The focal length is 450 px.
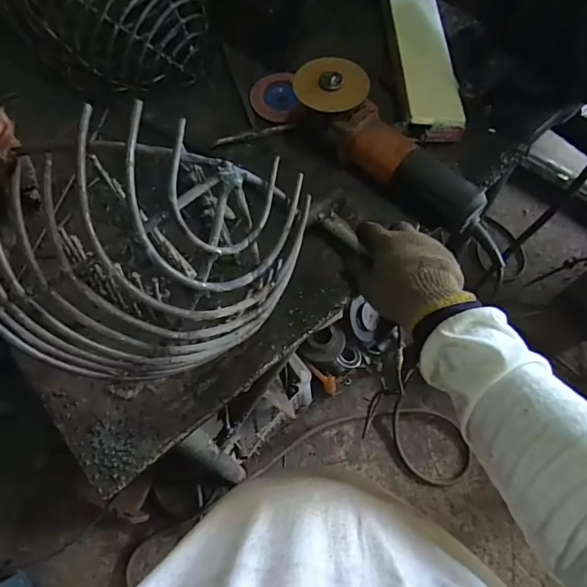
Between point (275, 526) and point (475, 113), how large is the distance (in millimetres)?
564

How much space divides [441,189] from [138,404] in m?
0.42

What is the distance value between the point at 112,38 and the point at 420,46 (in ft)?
1.37

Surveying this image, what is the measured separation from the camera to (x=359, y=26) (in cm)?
72.6

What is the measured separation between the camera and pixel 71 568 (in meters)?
1.17

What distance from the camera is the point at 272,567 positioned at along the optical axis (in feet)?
0.88

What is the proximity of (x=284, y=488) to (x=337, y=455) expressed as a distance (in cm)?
99.6

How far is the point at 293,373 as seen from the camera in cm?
122.2

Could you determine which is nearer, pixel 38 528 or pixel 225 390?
pixel 225 390

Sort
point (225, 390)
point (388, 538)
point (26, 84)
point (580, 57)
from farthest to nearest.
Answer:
point (26, 84) → point (580, 57) → point (225, 390) → point (388, 538)

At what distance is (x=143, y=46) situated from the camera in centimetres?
60.8

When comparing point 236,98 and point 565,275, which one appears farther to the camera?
point 565,275

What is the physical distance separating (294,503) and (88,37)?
62.6cm

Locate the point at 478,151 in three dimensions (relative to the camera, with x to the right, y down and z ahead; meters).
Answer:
(0.245, -0.188, 0.596)

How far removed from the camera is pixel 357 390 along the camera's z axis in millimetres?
1358

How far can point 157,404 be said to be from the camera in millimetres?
474

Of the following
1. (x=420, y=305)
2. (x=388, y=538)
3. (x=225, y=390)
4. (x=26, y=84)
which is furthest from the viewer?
(x=26, y=84)

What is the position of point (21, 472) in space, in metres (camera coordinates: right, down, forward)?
(-0.752, 0.497, 1.247)

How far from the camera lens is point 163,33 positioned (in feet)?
2.01

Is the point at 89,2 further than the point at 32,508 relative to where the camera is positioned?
No

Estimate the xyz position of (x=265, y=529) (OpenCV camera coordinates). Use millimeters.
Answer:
(-19, 161, 307)

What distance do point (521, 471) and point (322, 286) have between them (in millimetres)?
282

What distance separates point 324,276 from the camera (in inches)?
21.45
